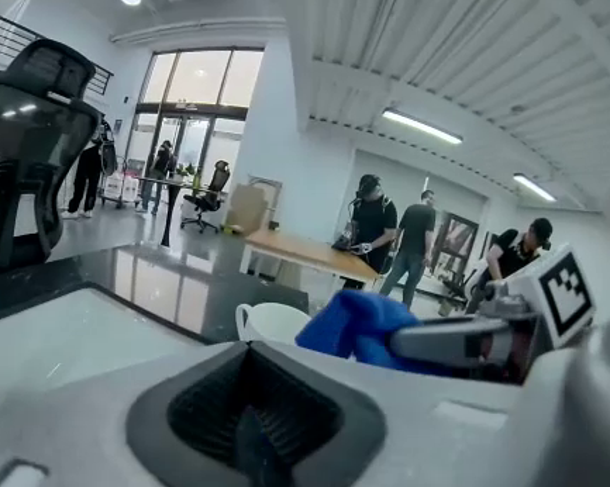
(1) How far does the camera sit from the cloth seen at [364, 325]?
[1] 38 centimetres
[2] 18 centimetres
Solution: 2
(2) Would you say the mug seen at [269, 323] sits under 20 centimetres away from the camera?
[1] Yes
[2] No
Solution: 2
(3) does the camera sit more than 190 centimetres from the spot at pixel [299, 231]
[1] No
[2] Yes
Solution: 2
